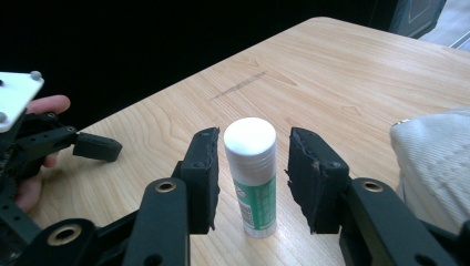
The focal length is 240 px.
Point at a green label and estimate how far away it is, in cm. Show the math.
Location: (256, 196)
Edges: (239, 205), (276, 202)
Apparent span = sqrt((276 - 239)^2 + (205 - 202)^2) = 37 px
Real span: about 2.2 cm
Depth = focal length * real span / apparent span = 240 * 2.2 / 37 = 14.3 cm
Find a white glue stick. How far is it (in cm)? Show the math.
Location: (249, 133)
Edges: (233, 177), (275, 177)
Apparent span = 275 - 233 = 42 px
Real span: about 2.2 cm
Depth = focal length * real span / apparent span = 240 * 2.2 / 42 = 12.6 cm
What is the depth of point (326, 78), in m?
0.301
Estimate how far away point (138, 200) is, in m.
0.212
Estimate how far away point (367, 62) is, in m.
0.313
